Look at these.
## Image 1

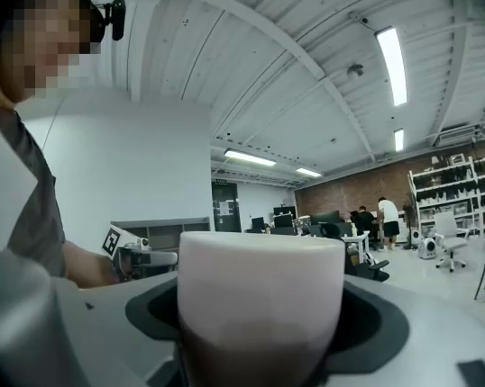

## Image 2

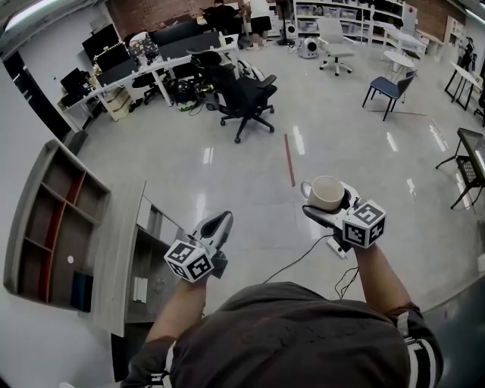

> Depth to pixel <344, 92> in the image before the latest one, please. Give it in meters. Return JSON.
{"value_m": 1.4}
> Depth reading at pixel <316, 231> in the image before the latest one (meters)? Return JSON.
{"value_m": 2.3}
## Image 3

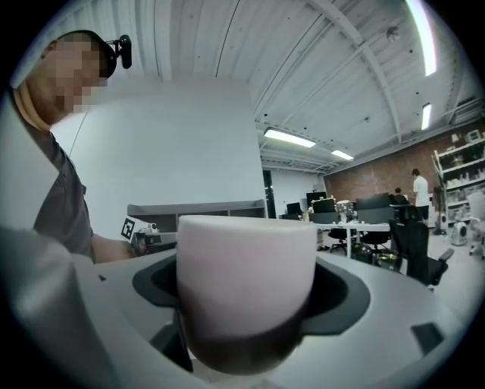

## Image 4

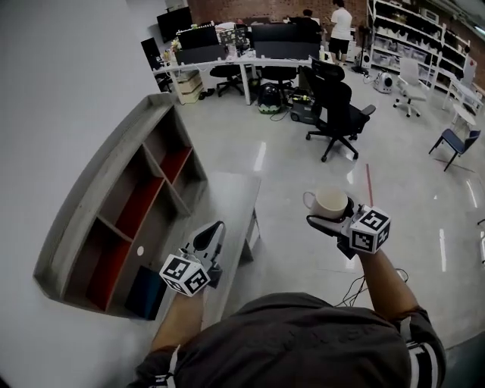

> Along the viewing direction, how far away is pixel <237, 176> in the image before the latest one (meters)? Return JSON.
{"value_m": 0.9}
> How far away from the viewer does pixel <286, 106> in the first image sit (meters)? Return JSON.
{"value_m": 1.9}
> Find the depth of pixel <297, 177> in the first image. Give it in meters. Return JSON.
{"value_m": 4.8}
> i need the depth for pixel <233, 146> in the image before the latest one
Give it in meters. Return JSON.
{"value_m": 0.9}
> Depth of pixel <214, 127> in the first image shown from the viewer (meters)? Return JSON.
{"value_m": 2.3}
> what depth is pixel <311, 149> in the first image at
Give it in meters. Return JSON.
{"value_m": 3.2}
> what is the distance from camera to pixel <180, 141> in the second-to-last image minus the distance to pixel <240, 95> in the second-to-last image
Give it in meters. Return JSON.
{"value_m": -0.3}
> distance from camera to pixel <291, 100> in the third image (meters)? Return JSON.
{"value_m": 1.5}
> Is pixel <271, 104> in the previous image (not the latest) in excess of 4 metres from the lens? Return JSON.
{"value": false}
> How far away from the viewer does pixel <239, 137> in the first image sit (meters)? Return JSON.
{"value_m": 2.6}
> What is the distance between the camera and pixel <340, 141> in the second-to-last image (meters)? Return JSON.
{"value_m": 2.6}
